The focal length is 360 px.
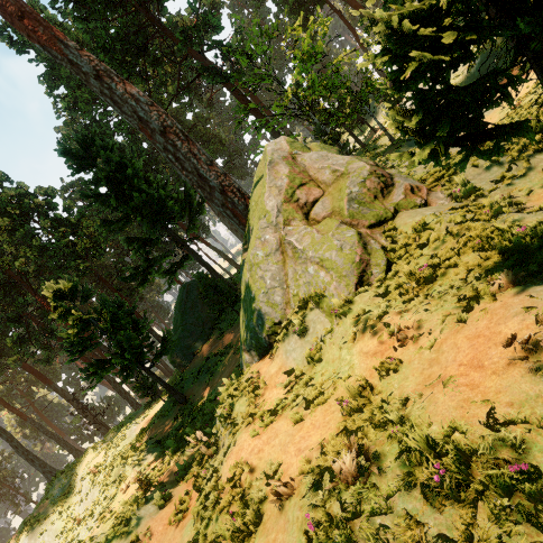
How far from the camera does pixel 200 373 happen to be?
18.3m

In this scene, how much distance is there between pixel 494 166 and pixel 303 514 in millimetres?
9406

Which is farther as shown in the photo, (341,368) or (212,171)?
(212,171)

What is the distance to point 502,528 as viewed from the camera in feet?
10.4

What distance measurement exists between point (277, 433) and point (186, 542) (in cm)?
293

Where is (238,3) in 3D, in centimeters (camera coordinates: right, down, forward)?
(-675, -5224, 7168)

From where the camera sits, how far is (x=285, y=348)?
913cm

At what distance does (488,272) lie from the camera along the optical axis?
6.22 meters

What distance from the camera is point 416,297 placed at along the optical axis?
22.6 ft

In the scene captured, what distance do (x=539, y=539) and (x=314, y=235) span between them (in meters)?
7.69

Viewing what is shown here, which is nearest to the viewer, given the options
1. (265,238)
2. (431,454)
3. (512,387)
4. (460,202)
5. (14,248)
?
(431,454)

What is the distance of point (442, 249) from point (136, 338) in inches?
521

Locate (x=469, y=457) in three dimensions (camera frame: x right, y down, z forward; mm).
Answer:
(1938, 1839, 3661)

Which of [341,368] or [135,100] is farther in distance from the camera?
[135,100]

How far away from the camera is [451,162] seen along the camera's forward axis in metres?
10.6

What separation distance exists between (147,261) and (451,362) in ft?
60.3

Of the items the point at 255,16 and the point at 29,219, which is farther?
the point at 255,16

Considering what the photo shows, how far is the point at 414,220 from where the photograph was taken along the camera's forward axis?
908 centimetres

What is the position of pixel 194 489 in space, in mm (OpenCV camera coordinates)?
(-1921, 5421, 8603)

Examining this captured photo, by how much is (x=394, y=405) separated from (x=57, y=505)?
3198cm

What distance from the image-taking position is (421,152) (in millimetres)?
4392

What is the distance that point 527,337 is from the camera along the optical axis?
163 inches

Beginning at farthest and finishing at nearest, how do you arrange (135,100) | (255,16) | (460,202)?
(255,16), (135,100), (460,202)
